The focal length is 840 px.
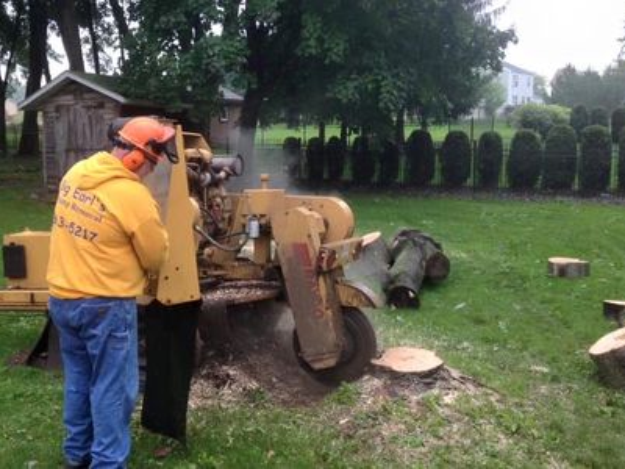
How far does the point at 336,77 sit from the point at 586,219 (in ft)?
19.4

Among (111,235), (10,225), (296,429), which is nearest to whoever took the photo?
(111,235)

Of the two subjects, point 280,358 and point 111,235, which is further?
point 280,358

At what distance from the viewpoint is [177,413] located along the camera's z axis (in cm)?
477

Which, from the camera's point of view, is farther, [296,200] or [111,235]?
[296,200]

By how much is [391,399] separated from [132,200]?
2498mm

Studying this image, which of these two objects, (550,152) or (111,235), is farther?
(550,152)

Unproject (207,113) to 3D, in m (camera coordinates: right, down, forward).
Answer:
(-2.20, -2.52, 17.39)

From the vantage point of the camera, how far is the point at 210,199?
237 inches

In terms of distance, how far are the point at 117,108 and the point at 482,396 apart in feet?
42.2

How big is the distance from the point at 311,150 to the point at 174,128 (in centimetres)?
1690

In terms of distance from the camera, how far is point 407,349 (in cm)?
631

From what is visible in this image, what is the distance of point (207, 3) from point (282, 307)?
464 inches

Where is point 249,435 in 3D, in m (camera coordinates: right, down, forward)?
(-0.38, 1.21, 5.03)

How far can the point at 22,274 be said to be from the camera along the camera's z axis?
6449mm

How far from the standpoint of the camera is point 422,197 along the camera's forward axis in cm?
1882

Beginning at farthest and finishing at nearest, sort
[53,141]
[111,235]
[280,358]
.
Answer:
[53,141] → [280,358] → [111,235]

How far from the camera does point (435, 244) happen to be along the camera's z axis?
1017 centimetres

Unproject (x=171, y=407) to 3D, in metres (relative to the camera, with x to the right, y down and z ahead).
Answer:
(-0.81, 0.99, 4.76)

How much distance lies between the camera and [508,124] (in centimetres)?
4665

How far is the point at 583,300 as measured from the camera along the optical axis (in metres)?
9.09

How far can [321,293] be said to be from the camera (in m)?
5.76

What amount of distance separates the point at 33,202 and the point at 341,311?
519 inches
